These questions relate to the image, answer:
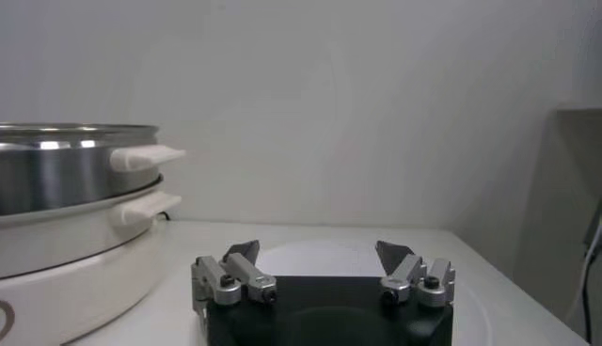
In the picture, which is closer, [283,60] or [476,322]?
[476,322]

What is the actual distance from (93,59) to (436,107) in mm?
740

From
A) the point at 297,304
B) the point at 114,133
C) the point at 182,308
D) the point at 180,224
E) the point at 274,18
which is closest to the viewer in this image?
the point at 297,304

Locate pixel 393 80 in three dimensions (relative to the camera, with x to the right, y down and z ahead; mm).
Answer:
(185, -194, 636)

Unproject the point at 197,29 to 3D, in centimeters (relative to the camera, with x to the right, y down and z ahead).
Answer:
(-22.3, -30.0, 63.5)

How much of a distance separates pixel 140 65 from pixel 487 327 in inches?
29.51

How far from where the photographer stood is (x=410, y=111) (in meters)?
0.646

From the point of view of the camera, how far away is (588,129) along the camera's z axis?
0.641m

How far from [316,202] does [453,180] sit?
30.4 cm

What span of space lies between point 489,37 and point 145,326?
2.495ft

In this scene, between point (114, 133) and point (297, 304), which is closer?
point (297, 304)

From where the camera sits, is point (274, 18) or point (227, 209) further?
point (227, 209)

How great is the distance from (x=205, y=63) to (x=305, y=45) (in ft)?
0.698

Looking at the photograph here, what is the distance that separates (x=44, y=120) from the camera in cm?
68.5

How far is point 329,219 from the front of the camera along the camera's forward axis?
27.24 inches

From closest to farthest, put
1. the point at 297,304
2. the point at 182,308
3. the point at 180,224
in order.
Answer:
1. the point at 297,304
2. the point at 182,308
3. the point at 180,224

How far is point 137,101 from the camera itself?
66.8cm

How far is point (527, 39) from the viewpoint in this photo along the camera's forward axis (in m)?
0.613

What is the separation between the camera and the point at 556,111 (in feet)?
2.089

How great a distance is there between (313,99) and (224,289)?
55.3cm

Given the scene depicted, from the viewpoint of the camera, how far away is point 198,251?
54.4 centimetres

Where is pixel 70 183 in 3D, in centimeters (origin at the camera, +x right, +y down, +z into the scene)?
(-21.9, 0.9, 28.5)

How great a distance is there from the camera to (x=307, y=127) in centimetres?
66.0
